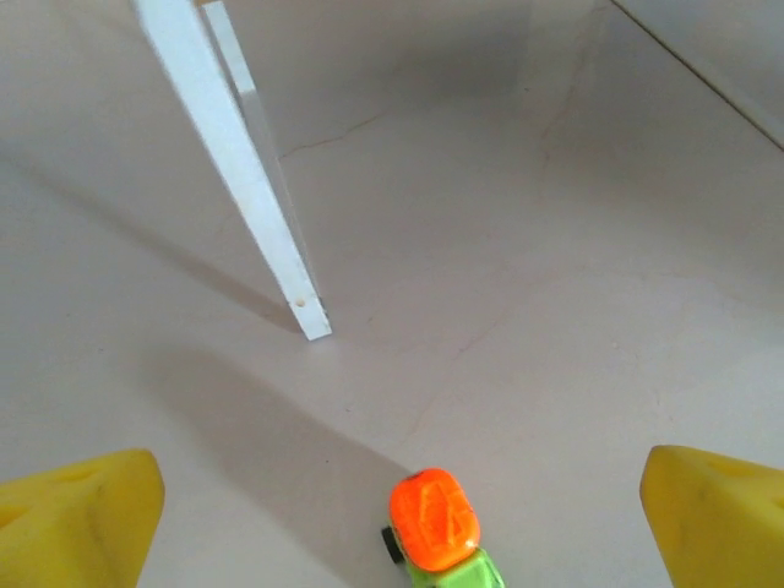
Check the wrist cam and decide if the hand goes up or down to aim at the orange-topped green car. Tell me briefly. In the picture, down.
left or right of the gripper, the orange-topped green car? Tell me briefly. My answer: right.
From this vantage point, how far off is the orange-topped green car? Tell me briefly. Approximately 15 centimeters.
